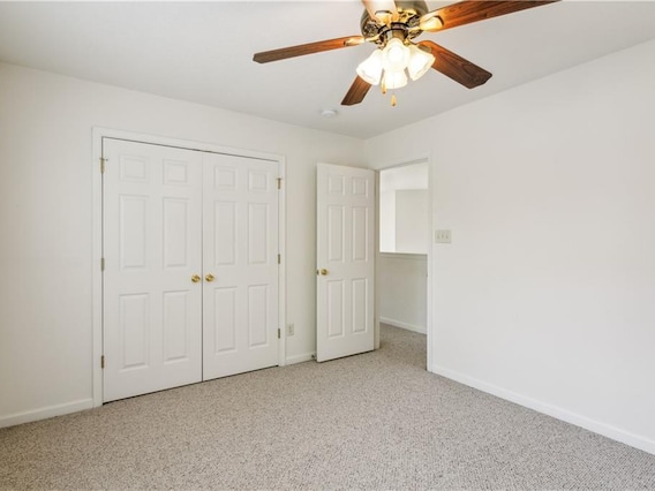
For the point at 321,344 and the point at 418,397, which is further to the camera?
the point at 321,344

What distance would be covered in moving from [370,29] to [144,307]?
2.51 m

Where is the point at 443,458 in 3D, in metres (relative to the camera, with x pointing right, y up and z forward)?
(0.65, -1.20, 2.09)

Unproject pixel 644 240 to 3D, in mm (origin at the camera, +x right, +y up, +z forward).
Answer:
(1867, 31, 2250)

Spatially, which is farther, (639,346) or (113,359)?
(113,359)

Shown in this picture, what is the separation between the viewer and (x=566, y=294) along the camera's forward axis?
259cm

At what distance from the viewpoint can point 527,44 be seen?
7.32 ft

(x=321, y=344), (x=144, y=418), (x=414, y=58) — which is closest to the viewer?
(x=414, y=58)

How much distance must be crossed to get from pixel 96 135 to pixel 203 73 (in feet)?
3.07

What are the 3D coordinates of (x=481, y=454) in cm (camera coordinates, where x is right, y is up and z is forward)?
(87, -120, 213)

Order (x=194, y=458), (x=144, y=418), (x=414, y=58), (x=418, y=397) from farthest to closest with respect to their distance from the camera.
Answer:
(x=418, y=397)
(x=144, y=418)
(x=194, y=458)
(x=414, y=58)

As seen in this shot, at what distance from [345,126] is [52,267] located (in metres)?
2.80

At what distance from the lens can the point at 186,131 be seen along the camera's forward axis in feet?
9.94

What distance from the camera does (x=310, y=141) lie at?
12.5ft

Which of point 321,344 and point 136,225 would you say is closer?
point 136,225

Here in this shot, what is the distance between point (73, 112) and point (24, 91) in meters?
0.29

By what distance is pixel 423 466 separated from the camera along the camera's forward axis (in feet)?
6.59

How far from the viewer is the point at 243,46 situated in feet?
7.18

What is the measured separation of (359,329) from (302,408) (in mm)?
1453

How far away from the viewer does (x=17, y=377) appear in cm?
236

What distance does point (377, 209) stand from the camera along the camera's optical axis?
13.6 ft

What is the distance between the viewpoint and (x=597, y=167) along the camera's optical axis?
7.98 ft

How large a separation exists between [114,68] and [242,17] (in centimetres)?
112
